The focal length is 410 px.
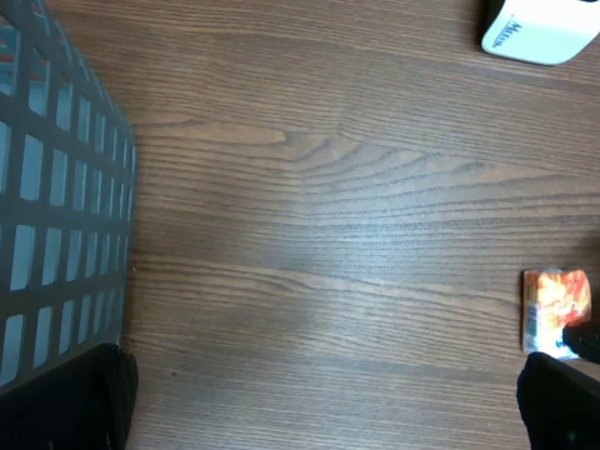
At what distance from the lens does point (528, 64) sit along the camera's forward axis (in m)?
0.378

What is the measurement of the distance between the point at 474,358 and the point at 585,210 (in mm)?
177

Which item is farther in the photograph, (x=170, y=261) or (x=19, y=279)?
(x=170, y=261)

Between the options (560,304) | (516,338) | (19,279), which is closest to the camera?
(19,279)

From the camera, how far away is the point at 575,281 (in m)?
0.339

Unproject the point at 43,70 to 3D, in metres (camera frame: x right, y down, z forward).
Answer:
(-0.110, -0.066, 0.179)

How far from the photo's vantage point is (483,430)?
0.354 meters

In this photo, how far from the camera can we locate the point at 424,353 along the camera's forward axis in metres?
0.357

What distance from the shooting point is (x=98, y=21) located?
36.9 cm

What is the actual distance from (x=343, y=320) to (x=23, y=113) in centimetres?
27.4

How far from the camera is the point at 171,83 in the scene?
14.44 inches

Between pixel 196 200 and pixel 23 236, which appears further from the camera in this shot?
pixel 196 200

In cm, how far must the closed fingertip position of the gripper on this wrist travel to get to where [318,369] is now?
27.5

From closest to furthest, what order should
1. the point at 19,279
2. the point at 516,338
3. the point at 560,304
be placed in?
the point at 19,279
the point at 560,304
the point at 516,338

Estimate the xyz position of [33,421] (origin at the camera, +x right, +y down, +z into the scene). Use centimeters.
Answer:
(-4.4, 3.2, 6.9)

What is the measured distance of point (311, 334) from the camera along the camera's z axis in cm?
35.5

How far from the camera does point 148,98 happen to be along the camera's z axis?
1.198ft

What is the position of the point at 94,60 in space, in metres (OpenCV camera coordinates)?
(-0.180, -0.144, 0.366)

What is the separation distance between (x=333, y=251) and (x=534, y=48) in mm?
259

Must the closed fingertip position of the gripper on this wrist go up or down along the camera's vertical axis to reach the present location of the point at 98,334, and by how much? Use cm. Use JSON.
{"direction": "down", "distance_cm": 3.6}

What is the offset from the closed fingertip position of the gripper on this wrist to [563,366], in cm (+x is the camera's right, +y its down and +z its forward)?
(4.9, -0.5, -1.6)

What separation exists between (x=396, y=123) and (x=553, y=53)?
0.155 m

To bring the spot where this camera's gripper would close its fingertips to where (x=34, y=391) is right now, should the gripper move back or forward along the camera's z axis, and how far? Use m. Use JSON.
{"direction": "back", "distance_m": 0.024}

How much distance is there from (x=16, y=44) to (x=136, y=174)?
0.670 feet

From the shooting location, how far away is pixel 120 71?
1.201 feet

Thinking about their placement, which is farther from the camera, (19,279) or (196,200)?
(196,200)

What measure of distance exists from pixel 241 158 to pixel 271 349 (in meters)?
0.169
